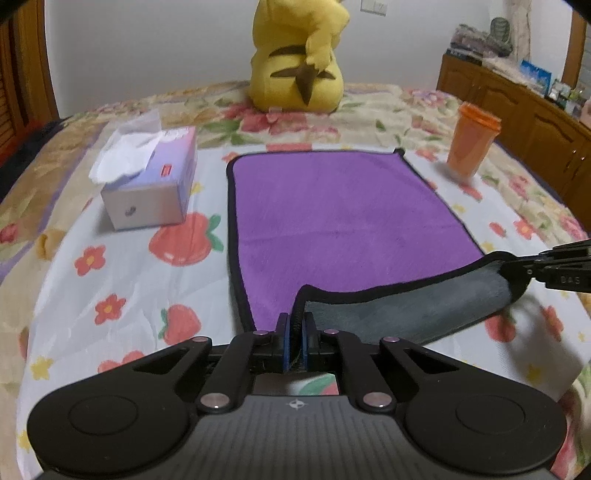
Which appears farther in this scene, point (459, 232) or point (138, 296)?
point (459, 232)

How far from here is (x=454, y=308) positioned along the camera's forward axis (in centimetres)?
21.3

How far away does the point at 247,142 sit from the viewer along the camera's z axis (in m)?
0.481

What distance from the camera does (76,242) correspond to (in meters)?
0.248

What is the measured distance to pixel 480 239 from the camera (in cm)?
31.3

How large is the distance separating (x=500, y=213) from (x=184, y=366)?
0.489 m

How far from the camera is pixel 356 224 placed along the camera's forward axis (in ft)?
0.982

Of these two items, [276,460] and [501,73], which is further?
[501,73]

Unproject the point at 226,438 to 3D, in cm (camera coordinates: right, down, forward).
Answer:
(-1.5, 3.7, 4.6)

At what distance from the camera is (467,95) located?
129.3 cm

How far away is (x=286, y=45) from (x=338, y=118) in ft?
0.726

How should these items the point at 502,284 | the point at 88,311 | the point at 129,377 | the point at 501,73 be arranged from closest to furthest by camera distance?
the point at 129,377, the point at 88,311, the point at 502,284, the point at 501,73

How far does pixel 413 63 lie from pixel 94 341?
2078 mm

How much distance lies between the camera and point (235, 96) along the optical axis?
0.669m

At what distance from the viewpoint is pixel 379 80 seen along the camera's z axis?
4.912ft

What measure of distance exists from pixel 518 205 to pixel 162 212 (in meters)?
0.632

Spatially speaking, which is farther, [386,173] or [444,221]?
[386,173]

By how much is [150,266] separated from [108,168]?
119mm

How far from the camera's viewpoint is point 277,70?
1.707 feet

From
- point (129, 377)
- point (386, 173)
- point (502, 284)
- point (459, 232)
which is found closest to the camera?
point (129, 377)

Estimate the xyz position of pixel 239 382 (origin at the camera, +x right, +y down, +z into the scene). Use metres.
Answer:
(-0.016, 0.035, 0.068)

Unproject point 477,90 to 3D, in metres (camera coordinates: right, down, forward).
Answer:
(1.101, -1.019, 1.189)

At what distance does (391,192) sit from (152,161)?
0.988ft
